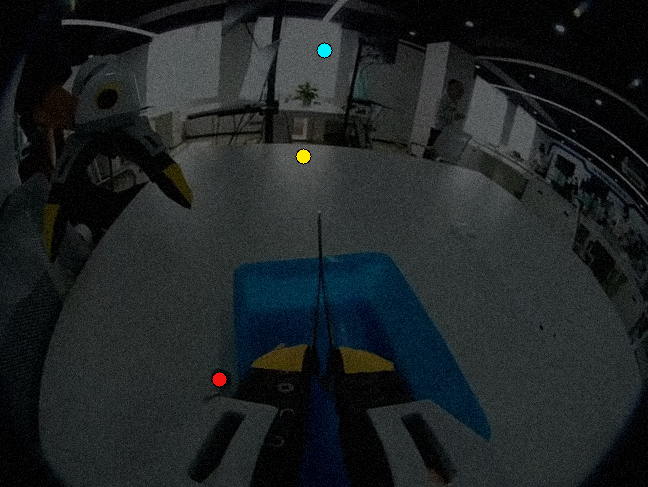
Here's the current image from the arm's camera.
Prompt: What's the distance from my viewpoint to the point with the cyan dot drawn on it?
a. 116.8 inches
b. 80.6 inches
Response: a

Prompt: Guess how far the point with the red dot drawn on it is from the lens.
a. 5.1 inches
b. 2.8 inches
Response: a

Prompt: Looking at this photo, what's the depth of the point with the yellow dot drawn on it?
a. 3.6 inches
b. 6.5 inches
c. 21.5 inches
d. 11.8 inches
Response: c

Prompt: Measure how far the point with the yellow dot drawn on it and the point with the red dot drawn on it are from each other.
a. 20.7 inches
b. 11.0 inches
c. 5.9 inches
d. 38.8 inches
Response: a

